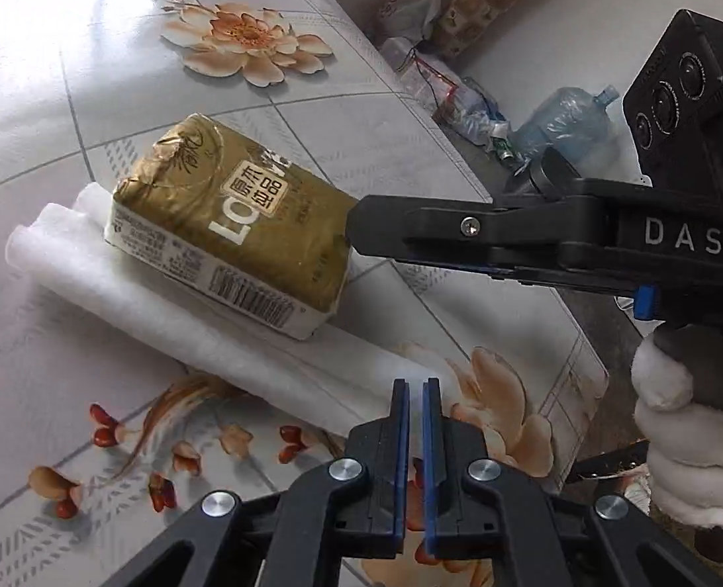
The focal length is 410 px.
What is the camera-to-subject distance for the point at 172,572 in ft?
0.181

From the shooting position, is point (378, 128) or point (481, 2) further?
point (481, 2)

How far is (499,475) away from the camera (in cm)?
7.5

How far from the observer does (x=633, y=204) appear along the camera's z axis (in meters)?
0.065

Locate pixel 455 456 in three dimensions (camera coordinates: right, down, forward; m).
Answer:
(0.021, 0.038, 0.086)

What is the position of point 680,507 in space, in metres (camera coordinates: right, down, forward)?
(0.117, 0.083, 0.102)

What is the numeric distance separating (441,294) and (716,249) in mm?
130

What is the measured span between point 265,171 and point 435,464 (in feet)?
0.328

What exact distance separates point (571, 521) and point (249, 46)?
0.259 m

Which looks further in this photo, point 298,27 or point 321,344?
point 298,27

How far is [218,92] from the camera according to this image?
0.174 meters

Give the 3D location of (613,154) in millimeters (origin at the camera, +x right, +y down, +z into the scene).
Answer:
(985, -564, 1327)

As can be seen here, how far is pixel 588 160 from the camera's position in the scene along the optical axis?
1.405m

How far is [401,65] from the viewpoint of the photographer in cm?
121.4

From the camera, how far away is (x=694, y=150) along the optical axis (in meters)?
0.101

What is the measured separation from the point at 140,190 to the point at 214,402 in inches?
2.57

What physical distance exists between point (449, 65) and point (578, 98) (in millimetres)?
565

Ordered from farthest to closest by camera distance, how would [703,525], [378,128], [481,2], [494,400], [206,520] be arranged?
[481,2] > [378,128] > [494,400] > [703,525] > [206,520]

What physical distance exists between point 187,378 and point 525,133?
1506mm

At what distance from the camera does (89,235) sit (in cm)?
11.1

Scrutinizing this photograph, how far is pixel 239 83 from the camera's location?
18.4cm

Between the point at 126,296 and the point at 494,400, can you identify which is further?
the point at 494,400

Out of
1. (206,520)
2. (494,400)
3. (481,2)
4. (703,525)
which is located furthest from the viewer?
(481,2)
